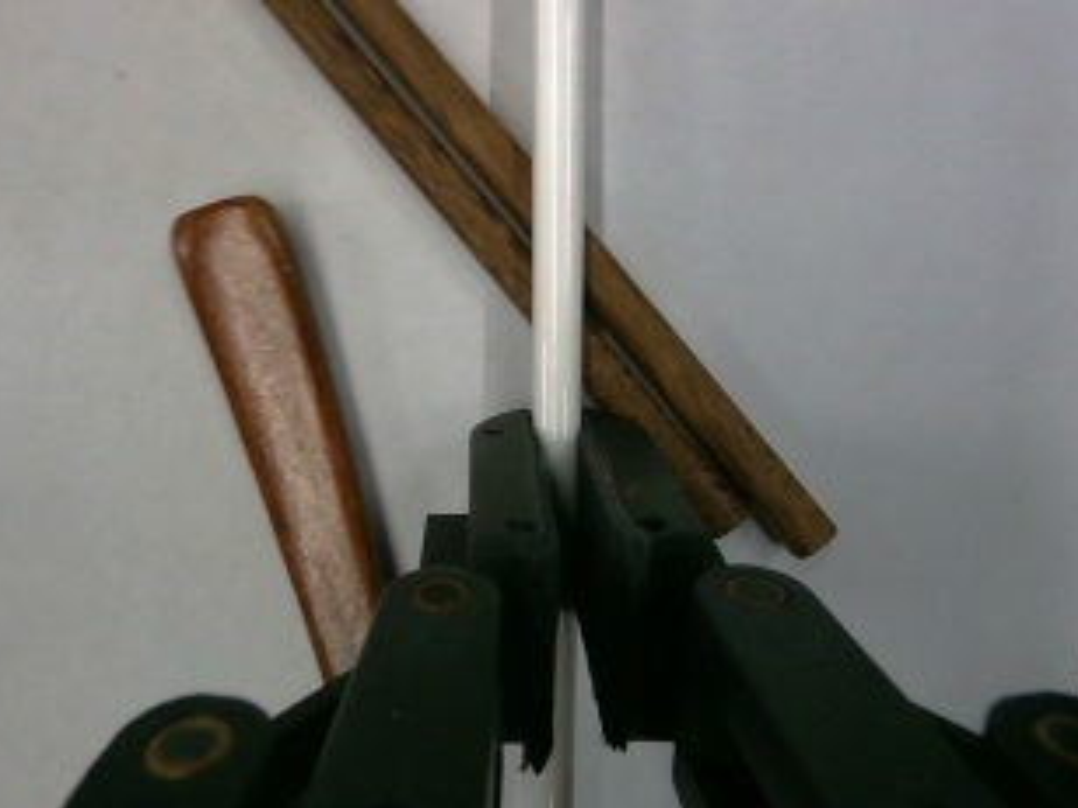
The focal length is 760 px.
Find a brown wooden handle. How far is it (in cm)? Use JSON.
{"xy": [236, 260], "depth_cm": 10.3}
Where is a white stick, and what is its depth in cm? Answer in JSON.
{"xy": [554, 141], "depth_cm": 10.0}
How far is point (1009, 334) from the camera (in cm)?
10.6
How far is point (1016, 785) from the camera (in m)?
0.05
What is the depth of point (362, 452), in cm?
11.2
